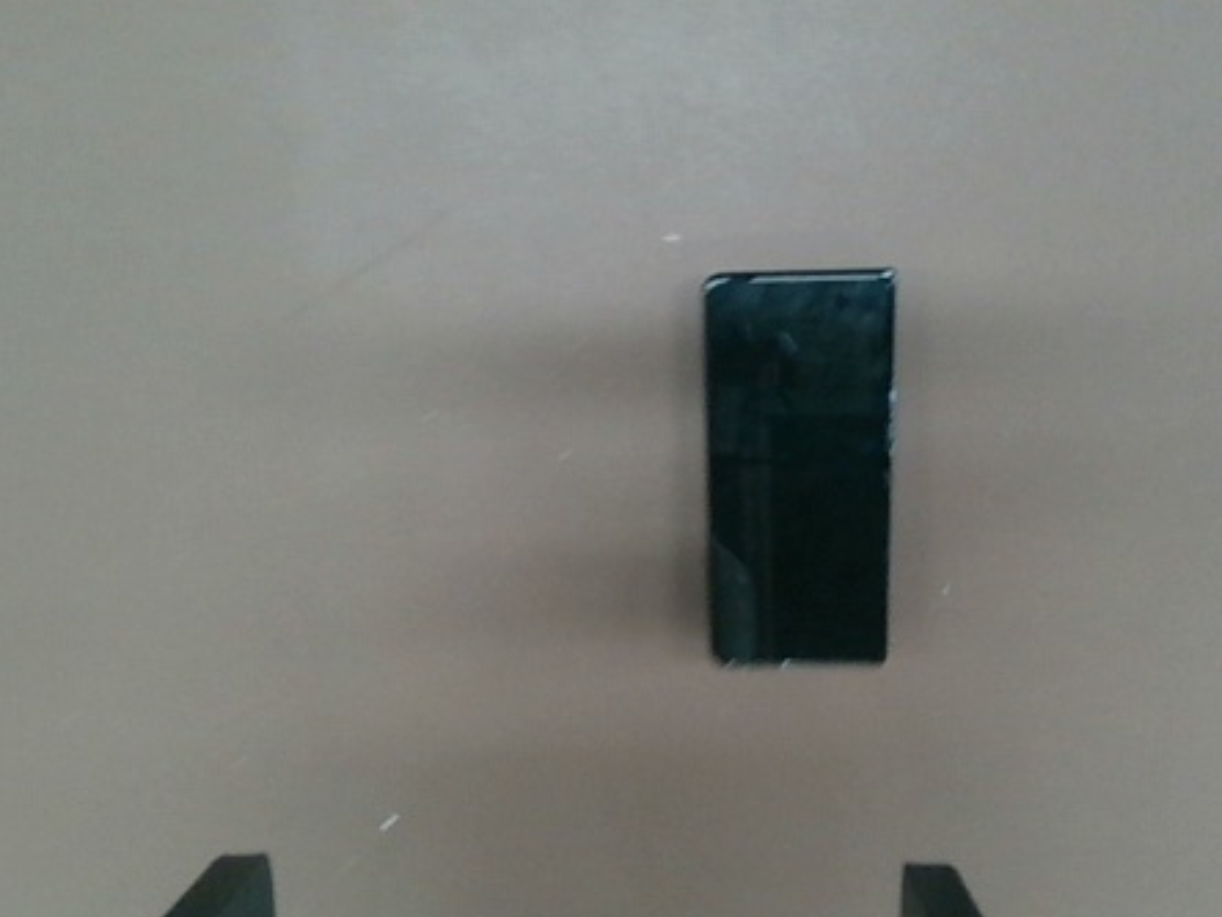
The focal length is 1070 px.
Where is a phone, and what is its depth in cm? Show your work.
Position in the image: (799, 464)
Edges: (800, 273), (800, 662)
Apparent span = 662 - 273 = 389 px
Real span ≈ 15.2 cm
Distance from the camera = focal length · real span / apparent span = 1070 · 15.2 / 389 = 41.8 cm
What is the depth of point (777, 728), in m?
0.45
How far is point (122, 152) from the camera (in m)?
0.39
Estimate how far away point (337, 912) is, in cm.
47.6
